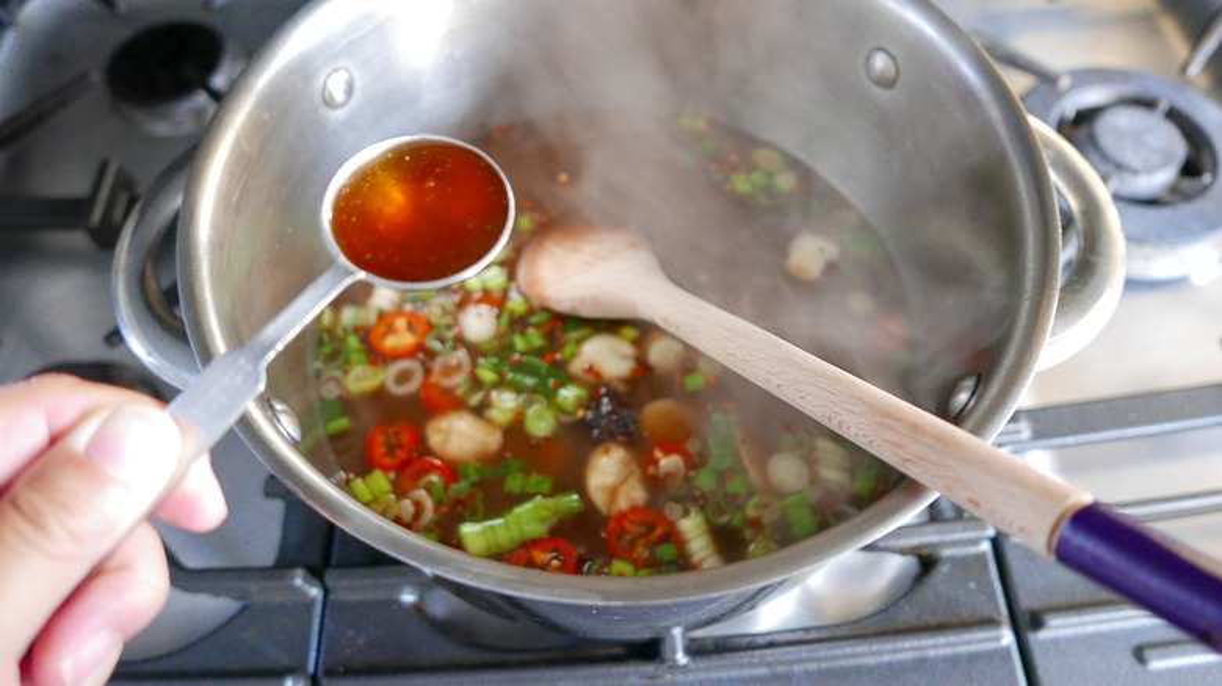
Q: From this vantage point, how far off is the pot handle at (1094, 254), in m? No need to be exact. Answer in JSON.
A: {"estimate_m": 0.27}
Q: The red chili slice at (547, 556) or the spoon handle at (879, 420): which one is farther away from the camera? Answer in JSON.
A: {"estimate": "red chili slice"}
Q: Which is nearest the camera out of the spot at pixel (531, 213) and the sliced green onion at (517, 525)? Answer in JSON.
A: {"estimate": "sliced green onion at (517, 525)"}
Q: Work out how far the spot at pixel (1146, 328) is from the camera's viewpoint. In m, please. No need to be exact. Answer in JSON.
A: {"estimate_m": 0.34}
Q: What depth would a depth sensor at the camera report for the spot at pixel (1172, 368), in m? No need to be exact. Answer in JSON.
A: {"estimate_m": 0.33}
Q: How much distance separates the camera from the spot at pixel (1003, 393), in m? No need to be exact. Answer in JSON.
A: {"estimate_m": 0.26}
